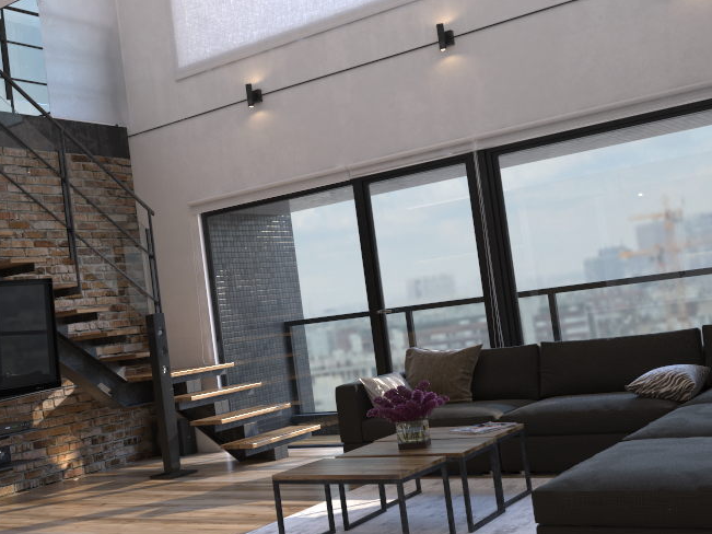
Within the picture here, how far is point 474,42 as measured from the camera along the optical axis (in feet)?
22.6

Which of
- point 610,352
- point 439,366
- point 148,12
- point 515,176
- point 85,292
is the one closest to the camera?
point 610,352

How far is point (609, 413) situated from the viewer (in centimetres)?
524

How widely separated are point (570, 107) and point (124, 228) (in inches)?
129

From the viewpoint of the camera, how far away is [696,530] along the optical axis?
3094 mm

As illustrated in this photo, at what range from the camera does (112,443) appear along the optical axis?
7.98 m

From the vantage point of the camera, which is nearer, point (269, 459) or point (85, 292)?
point (269, 459)

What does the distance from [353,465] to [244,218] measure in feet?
13.5

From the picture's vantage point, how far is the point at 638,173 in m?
6.43

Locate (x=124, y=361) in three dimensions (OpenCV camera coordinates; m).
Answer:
(-1.81, 0.74, 7.46)

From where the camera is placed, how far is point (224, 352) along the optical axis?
26.9ft

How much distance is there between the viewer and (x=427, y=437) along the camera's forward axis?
459cm

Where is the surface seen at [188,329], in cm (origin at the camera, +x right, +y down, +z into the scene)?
(-145, 55, 833)

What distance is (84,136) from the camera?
8.19m

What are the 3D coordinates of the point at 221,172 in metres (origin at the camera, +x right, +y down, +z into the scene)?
(-1.13, -0.80, 8.09)

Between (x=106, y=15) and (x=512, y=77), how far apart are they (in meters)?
3.86

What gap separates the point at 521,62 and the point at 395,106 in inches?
39.0

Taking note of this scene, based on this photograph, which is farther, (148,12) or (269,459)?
(148,12)

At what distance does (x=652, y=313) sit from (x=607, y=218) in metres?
0.68

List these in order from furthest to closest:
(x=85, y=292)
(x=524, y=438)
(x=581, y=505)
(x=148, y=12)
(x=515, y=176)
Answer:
1. (x=148, y=12)
2. (x=85, y=292)
3. (x=515, y=176)
4. (x=524, y=438)
5. (x=581, y=505)

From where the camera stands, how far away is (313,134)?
25.0 ft

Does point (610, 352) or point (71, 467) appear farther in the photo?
point (71, 467)

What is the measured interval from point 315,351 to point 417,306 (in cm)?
98
